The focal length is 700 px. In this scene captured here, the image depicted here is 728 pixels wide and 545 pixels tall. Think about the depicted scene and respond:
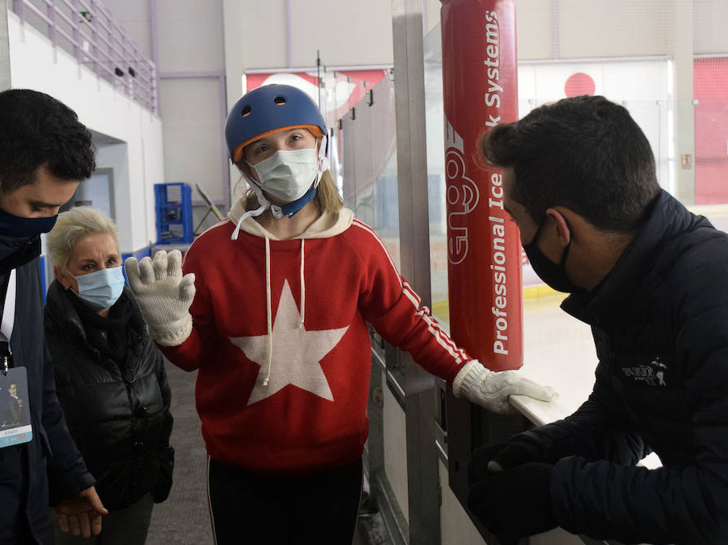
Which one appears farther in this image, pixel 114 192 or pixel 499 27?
pixel 114 192

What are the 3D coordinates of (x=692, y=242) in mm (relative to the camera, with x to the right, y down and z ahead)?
(417, -38, 934)

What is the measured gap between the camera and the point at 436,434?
221 centimetres

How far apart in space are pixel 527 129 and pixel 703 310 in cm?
35

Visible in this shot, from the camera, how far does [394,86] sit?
215cm

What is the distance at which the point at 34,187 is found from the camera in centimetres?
123

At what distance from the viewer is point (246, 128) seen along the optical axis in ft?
5.44

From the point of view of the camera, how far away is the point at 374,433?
3.61 meters

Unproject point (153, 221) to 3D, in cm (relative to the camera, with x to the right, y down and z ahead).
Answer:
(-342, -83, 1117)

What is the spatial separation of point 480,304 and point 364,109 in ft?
5.89

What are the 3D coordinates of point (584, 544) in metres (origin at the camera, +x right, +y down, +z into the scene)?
(0.44, 0.55, 1.45)

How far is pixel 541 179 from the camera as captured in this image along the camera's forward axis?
3.37ft

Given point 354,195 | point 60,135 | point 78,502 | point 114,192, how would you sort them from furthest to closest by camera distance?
point 114,192 > point 354,195 > point 78,502 > point 60,135

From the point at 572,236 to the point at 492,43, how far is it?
836mm

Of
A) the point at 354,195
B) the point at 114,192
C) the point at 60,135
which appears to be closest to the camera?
the point at 60,135

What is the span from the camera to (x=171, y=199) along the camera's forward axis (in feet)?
37.2

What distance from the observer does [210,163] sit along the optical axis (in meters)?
12.6

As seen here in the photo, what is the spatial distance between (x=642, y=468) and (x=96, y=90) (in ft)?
25.4

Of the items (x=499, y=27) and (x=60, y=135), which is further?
(x=499, y=27)

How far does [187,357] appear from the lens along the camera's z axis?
5.33 feet

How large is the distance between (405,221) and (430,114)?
1.13ft

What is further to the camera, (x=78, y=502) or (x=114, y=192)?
(x=114, y=192)

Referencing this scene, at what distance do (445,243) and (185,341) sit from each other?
0.79 metres
